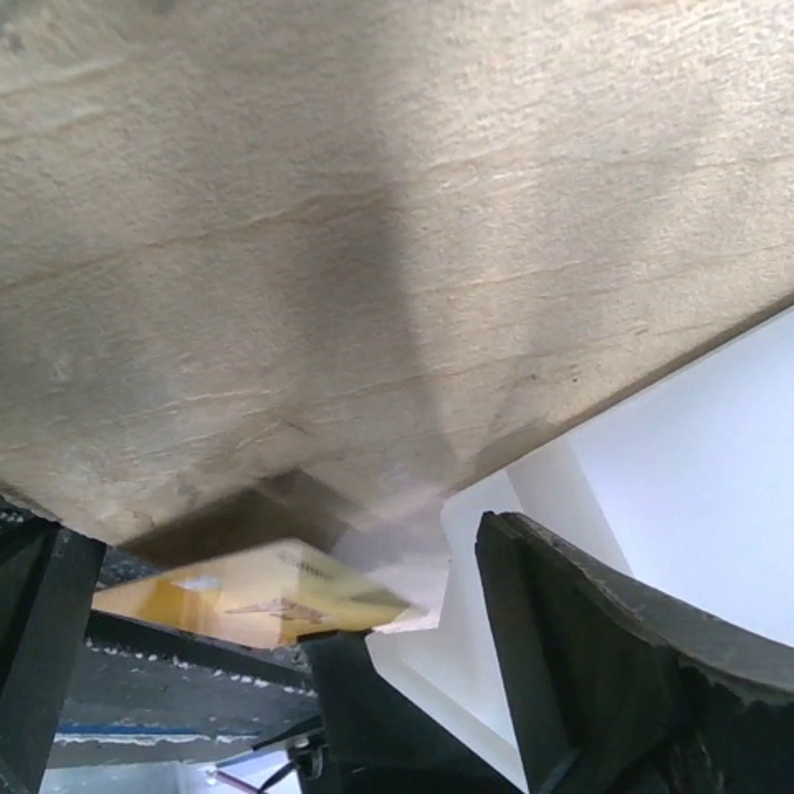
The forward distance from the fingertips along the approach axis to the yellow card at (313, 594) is 0.3 inches.
